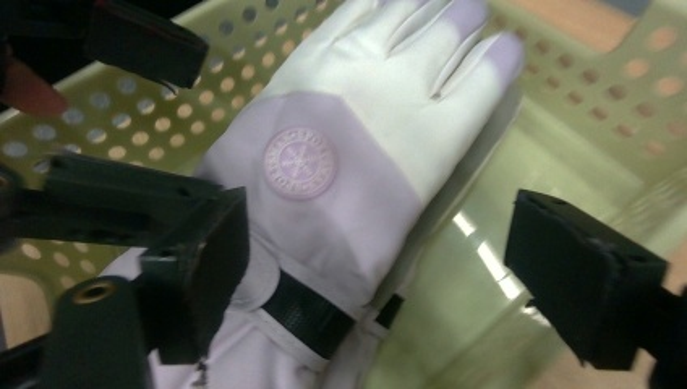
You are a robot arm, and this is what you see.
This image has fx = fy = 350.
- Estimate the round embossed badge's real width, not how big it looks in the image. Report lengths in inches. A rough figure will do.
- approx. 1 inch
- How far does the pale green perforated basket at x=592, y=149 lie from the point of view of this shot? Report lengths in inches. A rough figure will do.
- approx. 8 inches
